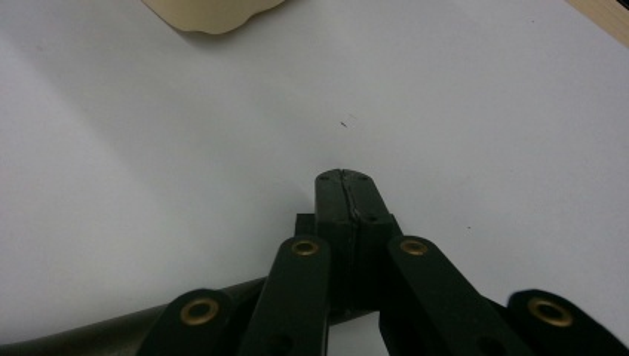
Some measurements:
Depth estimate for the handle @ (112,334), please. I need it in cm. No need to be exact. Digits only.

7

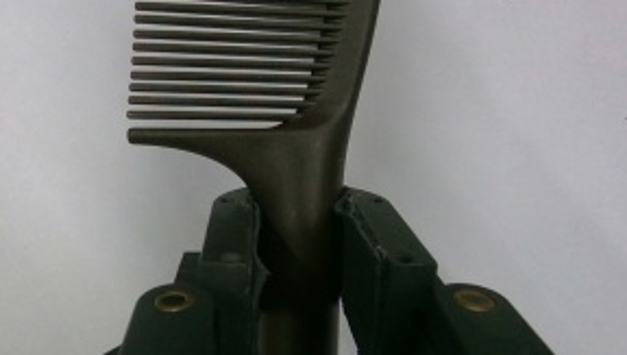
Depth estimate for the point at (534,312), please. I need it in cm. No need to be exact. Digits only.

17

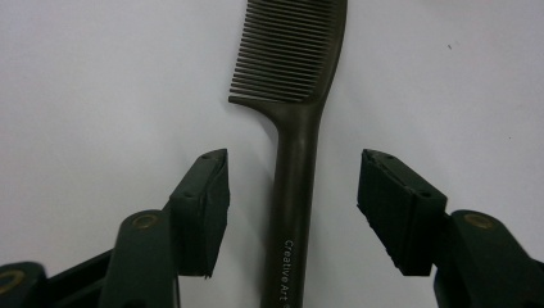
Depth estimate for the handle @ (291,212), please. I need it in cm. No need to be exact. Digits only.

12

